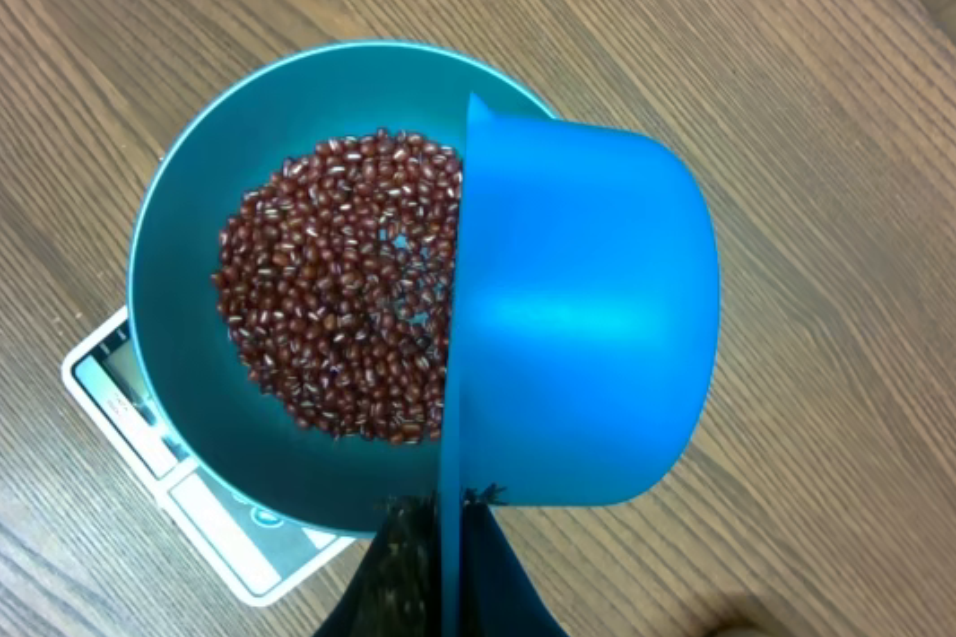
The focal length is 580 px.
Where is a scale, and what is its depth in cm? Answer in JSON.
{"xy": [262, 549], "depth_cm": 27.2}
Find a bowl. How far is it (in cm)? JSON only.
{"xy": [348, 88], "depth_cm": 21.5}
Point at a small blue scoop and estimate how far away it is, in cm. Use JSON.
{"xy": [585, 307], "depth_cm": 10.1}
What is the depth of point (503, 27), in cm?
30.3
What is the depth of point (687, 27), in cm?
30.9
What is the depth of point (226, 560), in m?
0.273
